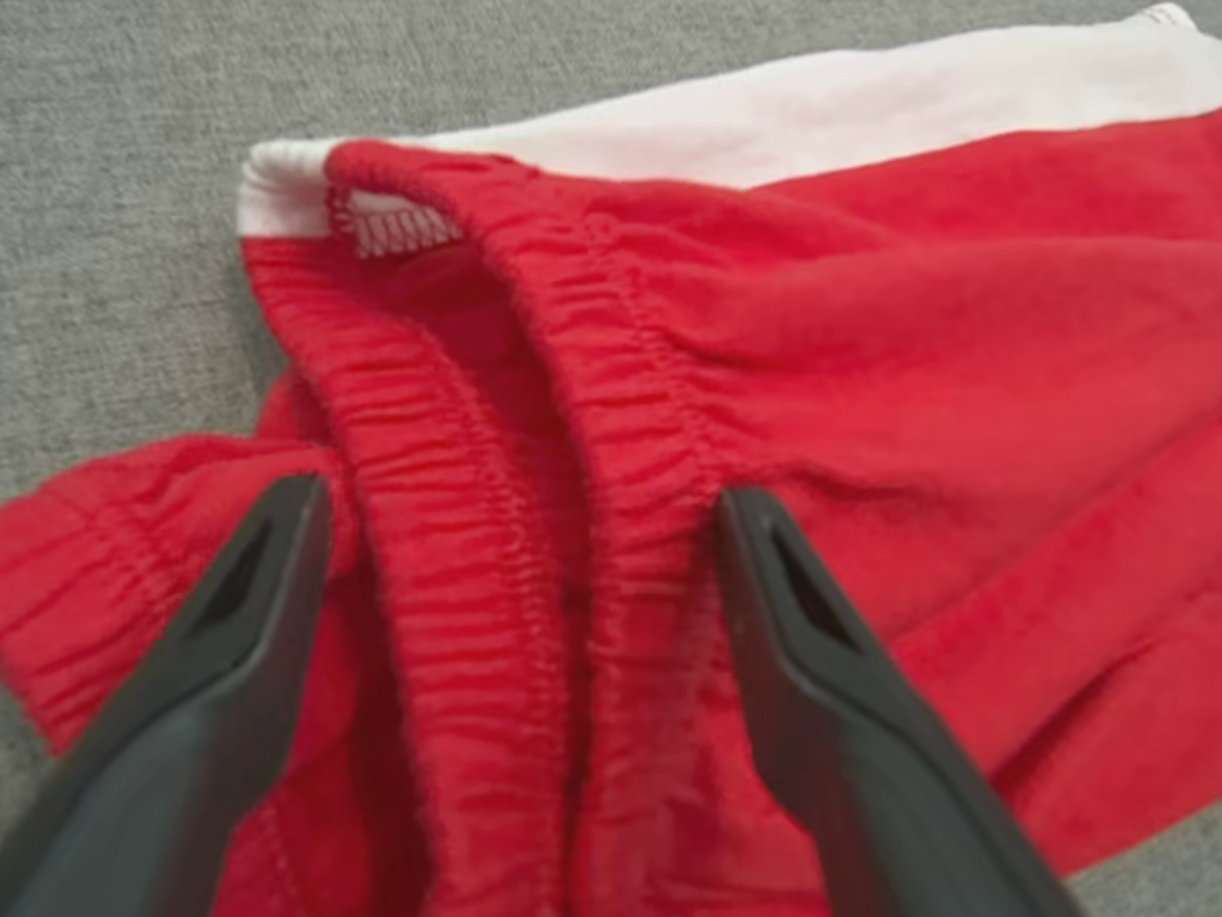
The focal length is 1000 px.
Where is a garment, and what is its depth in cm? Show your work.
Location: (921, 286)
Opposite edges: (540, 119), (1099, 856)
Apparent size = sqrt((1099 - 540)^2 + (856 - 119)^2) = 925 px
Real size ≈ 14.3 cm
Distance = focal length * real size / apparent size = 1000 * 14.3 / 925 = 15.5 cm
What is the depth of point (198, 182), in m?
0.14
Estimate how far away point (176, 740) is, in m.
0.07
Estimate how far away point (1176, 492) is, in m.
0.16
